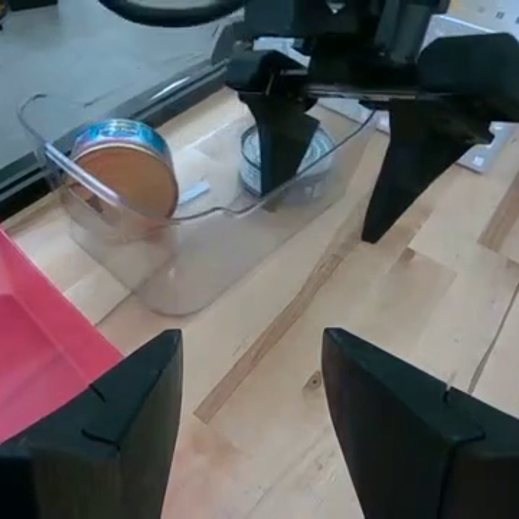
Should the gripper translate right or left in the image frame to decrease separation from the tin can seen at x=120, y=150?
left
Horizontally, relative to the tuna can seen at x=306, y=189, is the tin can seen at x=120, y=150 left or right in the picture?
left
